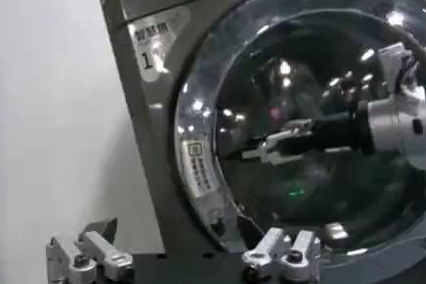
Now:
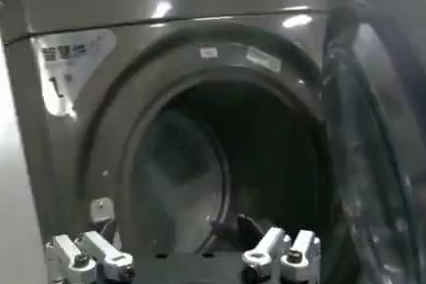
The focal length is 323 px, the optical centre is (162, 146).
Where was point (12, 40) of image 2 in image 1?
[114, 30]
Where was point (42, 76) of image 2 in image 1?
[137, 55]
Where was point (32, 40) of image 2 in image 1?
[128, 26]
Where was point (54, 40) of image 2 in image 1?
[142, 23]
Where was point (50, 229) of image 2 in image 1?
[151, 169]
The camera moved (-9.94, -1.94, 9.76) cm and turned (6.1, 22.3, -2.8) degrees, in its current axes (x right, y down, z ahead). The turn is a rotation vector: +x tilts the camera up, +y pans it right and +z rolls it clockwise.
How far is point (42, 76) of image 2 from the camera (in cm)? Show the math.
Match in image 1: (137, 55)
Lens distortion: small
With the camera's turn undone = (137, 55) rotated by (-6.1, -22.3, 2.8) degrees = (6, 79)
Disparity in x = 6 - 42 = -36 px
Pixels from centre = 6 - 162 = -156 px
Depth = (focal length × move right - pixels from centre × move ahead) / disparity = (323 × (-9.94) - (-156) × 9.76) / (-36) = (-3210.62 - (-1522.56)) / (-36) = -1688.06 / (-36) = 46.9 cm
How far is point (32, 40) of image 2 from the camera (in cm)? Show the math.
Match in image 1: (128, 26)
Lens distortion: small
With the camera's turn undone = (128, 26) rotated by (-6.1, -22.3, 2.8) degrees = (-2, 47)
Disparity in x = -2 - 32 = -34 px
Pixels from centre = -2 - 162 = -164 px
Depth = (focal length × move right - pixels from centre × move ahead) / disparity = (323 × (-9.94) - (-164) × 9.76) / (-34) = (-3210.62 - (-1600.64)) / (-34) = -1609.98 / (-34) = 47.4 cm
